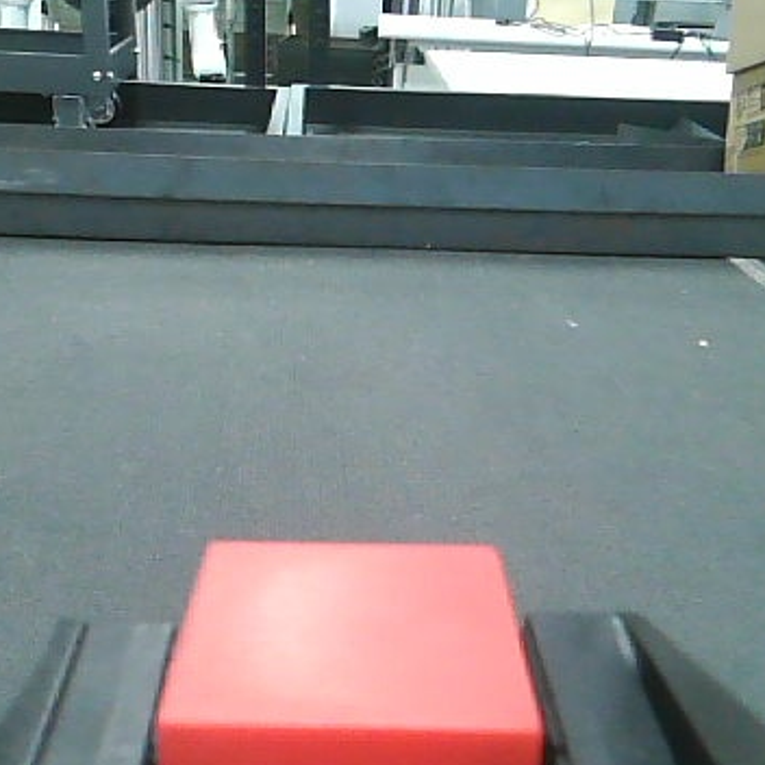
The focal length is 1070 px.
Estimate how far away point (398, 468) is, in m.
0.606
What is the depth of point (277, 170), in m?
0.932
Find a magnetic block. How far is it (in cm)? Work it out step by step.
Pixel: (353, 735)
Endpoints: (159, 748), (542, 748)
Span in the image = 542 − 159 = 383 px
Real span ≈ 3.1 cm
Distance from the camera = focal length × real span ÷ span in the image = 1070 × 3.1 ÷ 383 = 8.7 cm
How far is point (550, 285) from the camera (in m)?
0.891
